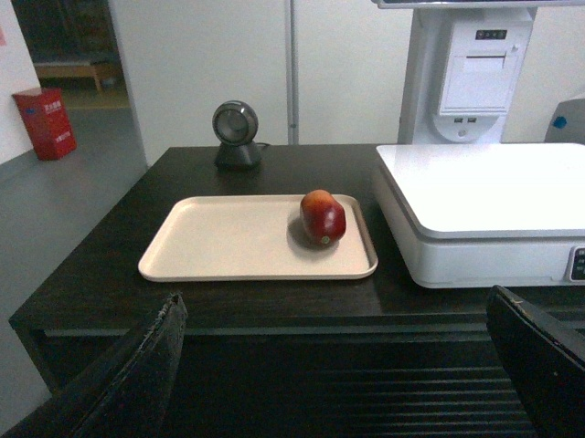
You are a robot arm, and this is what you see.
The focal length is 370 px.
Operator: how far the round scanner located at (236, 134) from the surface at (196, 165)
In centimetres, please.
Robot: Around 11.4 cm, point to point.
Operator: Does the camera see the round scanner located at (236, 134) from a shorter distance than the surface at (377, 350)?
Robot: no
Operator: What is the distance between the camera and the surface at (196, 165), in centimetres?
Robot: Its depth is about 78.3 cm.
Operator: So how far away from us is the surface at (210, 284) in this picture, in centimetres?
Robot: I'd say 44.1 cm.
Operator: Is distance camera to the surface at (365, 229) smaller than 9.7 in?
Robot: no
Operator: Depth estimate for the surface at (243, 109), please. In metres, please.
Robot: I'd say 0.728 m.
